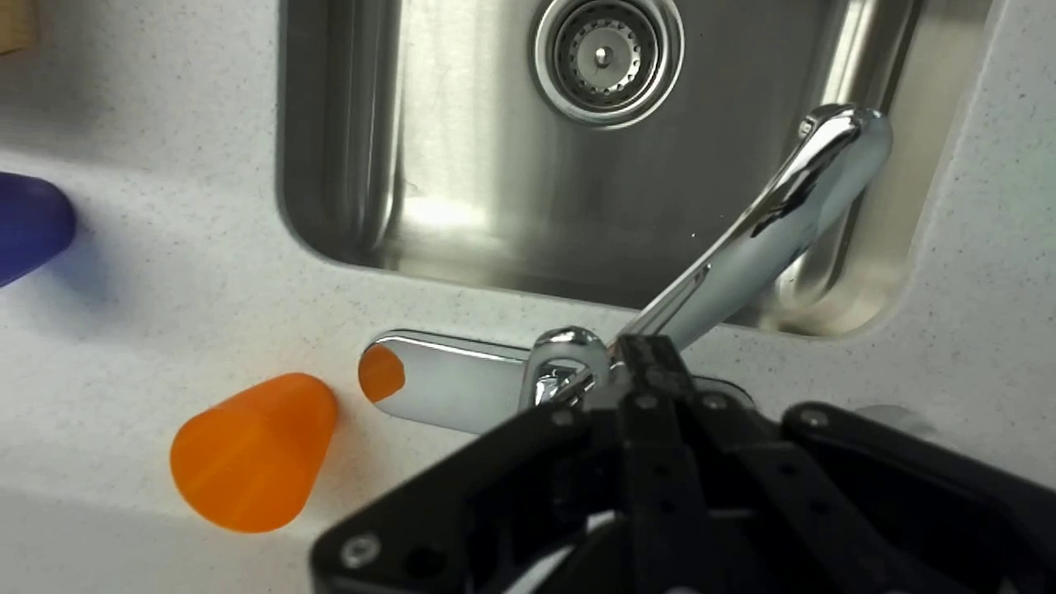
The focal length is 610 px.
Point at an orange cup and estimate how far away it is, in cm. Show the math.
Pixel: (247, 452)
Opposite edges: (233, 396), (293, 517)
Size in the image = √((293 − 233)² + (517 − 396)²) = 135 px
Actual size ≈ 7.7 cm
Depth = focal length × actual size ÷ size in the image = 610 × 7.7 ÷ 135 = 34.8 cm
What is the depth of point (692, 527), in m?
0.084
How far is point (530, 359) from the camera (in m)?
0.235
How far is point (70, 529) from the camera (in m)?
0.450
